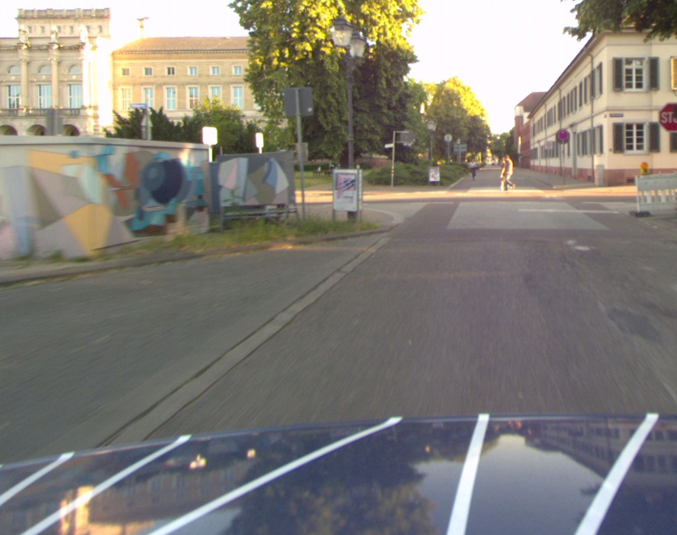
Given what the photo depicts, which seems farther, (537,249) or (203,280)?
(537,249)

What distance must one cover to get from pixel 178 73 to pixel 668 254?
8229cm

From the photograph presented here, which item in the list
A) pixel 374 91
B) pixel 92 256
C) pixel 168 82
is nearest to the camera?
pixel 92 256

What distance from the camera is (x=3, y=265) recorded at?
28.2ft

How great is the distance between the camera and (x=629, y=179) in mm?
23164

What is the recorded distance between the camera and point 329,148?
35.4m

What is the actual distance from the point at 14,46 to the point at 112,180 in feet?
287

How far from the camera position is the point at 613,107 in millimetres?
22487

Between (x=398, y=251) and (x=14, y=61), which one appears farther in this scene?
(x=14, y=61)

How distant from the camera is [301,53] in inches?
1280

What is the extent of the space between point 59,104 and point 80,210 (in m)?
83.6

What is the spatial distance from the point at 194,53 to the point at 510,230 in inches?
3066

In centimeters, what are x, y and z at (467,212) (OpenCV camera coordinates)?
(387, -155, 1466)

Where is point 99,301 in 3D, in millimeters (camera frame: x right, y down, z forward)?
(-2581, 296, 6985)

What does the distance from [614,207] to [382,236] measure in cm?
945

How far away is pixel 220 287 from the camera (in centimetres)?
738

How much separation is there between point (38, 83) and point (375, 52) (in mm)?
61496

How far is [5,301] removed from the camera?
7189 millimetres

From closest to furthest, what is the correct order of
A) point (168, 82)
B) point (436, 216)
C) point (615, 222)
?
point (615, 222) → point (436, 216) → point (168, 82)

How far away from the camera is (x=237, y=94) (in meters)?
77.1

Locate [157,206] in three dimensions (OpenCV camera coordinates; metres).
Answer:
(-2.86, -1.11, 9.55)

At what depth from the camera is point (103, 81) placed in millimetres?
80123
